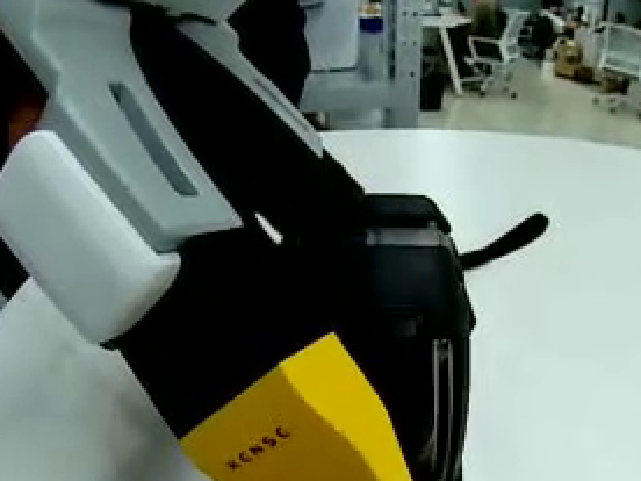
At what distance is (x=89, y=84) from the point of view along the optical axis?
0.247ft

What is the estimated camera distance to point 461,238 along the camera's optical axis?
0.293 metres

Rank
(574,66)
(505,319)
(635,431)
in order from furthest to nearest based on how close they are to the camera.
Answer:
(574,66), (505,319), (635,431)

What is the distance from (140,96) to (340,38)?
3.460 feet

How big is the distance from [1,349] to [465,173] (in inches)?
14.11

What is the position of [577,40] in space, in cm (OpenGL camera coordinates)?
(246.0, 215.3, -421.5)

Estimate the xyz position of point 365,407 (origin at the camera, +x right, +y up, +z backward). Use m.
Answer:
(0.008, -0.029, -0.080)

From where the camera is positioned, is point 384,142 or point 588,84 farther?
point 588,84

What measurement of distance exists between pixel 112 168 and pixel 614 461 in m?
0.179

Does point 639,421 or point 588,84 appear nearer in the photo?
point 639,421

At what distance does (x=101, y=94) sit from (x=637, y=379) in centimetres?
21.8

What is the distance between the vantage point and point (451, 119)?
10.728 feet

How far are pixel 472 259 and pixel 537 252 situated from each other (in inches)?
1.86

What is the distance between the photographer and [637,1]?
14.096 ft

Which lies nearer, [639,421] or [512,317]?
[639,421]

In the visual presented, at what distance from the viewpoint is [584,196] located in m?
0.350

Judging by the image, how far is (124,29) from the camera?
0.303 ft

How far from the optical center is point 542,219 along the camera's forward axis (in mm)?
296

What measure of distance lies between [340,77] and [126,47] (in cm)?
103.6

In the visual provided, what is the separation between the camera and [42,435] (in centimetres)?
17.6

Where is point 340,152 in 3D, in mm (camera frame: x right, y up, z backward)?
(17, 83, -455)

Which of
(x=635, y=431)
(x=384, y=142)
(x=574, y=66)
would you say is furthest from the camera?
(x=574, y=66)

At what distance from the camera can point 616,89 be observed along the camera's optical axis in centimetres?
394.7
